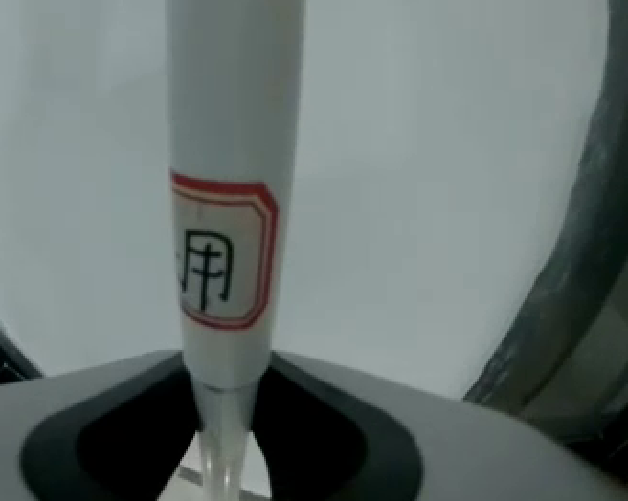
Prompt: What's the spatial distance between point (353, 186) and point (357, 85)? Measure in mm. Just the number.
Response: 93

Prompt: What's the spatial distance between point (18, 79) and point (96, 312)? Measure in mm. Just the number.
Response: 405

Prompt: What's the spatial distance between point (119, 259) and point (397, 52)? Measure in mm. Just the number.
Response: 417

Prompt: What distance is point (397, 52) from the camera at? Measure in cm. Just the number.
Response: 21.5

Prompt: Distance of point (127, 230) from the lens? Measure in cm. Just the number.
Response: 32.5

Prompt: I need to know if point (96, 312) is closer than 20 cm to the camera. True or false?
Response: False.

